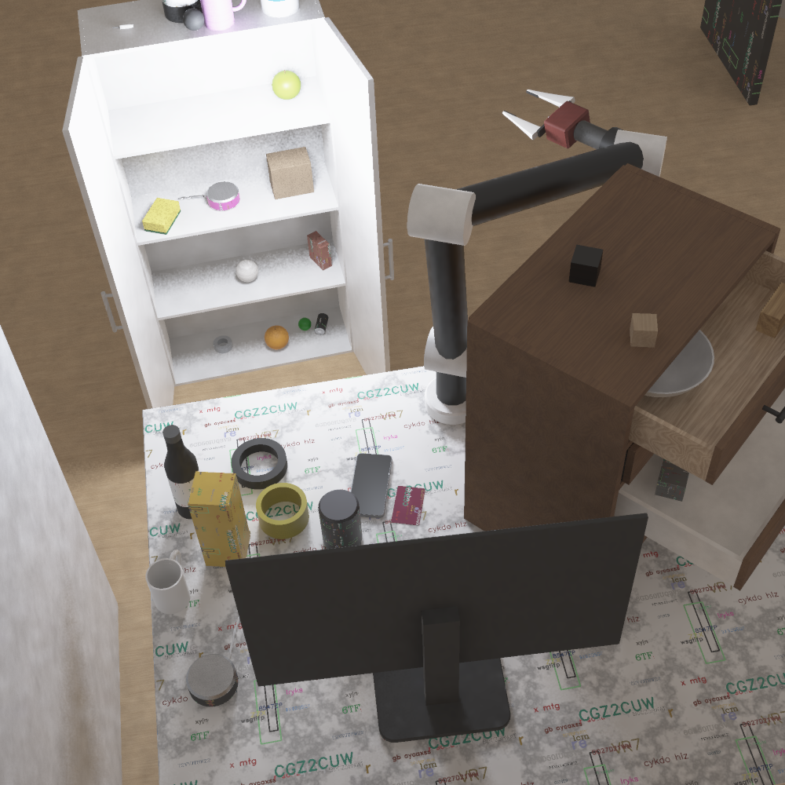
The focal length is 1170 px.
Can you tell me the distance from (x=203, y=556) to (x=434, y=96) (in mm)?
2624

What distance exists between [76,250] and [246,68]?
118.6 cm

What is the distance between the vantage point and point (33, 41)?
4635 mm

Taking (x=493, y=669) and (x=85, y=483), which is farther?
(x=85, y=483)

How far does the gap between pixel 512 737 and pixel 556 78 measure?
9.893ft

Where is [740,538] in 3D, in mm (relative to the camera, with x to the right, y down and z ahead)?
(562, 235, 1883)

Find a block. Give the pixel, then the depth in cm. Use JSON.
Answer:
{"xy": [773, 313], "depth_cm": 185.8}

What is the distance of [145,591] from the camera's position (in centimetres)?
297.1

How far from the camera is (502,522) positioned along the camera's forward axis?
2.12m

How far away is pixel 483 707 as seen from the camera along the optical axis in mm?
1940

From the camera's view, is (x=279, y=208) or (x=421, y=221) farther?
(x=279, y=208)

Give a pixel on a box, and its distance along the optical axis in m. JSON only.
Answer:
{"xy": [219, 517], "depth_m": 2.025}

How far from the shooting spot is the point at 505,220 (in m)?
3.84

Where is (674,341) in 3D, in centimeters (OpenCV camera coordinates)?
(42.4, -7.7, 175.0)

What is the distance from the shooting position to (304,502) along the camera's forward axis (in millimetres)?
2179

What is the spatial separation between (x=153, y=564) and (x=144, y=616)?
3.028 feet

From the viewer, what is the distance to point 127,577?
9.844 feet

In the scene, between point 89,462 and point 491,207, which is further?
point 89,462

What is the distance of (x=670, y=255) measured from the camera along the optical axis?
187.1 centimetres
